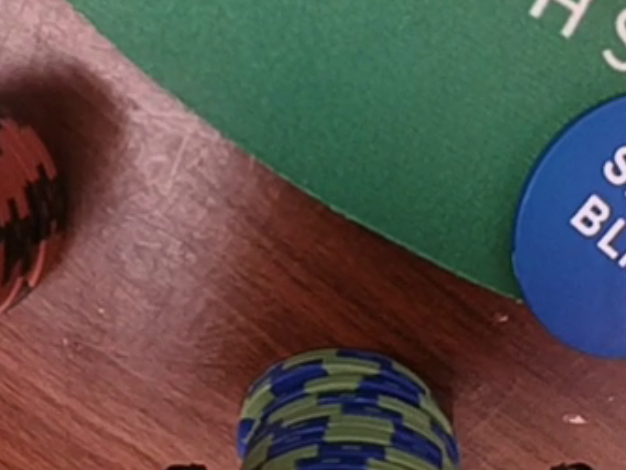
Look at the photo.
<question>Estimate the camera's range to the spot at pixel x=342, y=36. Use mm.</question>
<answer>93</answer>
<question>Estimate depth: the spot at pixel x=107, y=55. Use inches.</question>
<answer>3.9</answer>
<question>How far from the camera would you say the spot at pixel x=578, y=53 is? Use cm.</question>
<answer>9.1</answer>
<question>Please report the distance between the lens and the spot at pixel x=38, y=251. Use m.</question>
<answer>0.101</answer>
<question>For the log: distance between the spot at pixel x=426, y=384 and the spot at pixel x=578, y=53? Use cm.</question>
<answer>6.6</answer>
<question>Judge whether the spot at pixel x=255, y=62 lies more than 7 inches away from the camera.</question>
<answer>no</answer>
